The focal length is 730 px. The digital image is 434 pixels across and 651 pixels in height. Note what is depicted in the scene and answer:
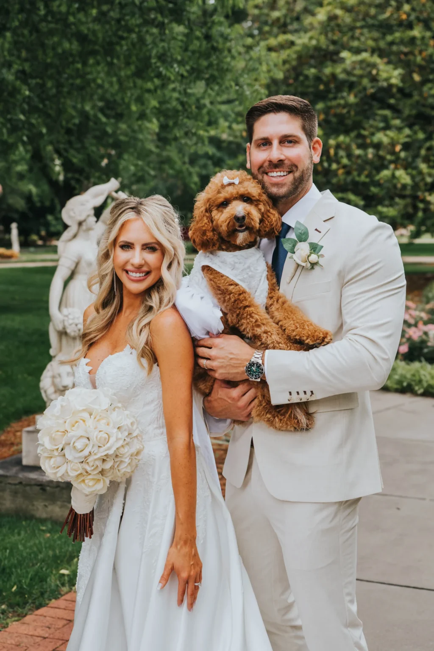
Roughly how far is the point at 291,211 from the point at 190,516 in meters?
1.29

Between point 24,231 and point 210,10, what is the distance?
135 ft

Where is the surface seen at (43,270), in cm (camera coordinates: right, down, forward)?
(-686, -217, 2898)

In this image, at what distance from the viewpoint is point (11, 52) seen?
10.1 metres

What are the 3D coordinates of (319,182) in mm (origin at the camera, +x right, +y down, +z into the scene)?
(2599, -3621, 18625)

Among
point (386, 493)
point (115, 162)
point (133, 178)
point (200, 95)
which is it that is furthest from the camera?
point (133, 178)

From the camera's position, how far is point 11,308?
19.4 metres

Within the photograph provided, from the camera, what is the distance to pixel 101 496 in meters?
3.09

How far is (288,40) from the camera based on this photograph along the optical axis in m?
17.9

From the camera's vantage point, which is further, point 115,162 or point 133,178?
point 133,178

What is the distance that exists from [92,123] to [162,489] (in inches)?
451

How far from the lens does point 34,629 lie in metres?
4.25

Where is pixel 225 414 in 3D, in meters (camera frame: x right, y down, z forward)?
(0.04, 0.37, 3.04)

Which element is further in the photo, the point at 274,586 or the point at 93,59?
the point at 93,59

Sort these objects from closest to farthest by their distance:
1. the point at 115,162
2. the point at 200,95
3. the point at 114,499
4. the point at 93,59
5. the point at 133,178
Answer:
1. the point at 114,499
2. the point at 93,59
3. the point at 200,95
4. the point at 115,162
5. the point at 133,178

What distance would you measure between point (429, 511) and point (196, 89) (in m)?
9.97

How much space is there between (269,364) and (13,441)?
21.5ft

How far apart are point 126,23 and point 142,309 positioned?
7.97 meters

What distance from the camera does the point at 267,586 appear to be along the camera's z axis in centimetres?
319

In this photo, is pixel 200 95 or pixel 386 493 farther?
pixel 200 95

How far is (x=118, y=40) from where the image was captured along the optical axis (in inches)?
398

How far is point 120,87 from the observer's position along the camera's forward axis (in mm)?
11492

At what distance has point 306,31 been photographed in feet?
62.4
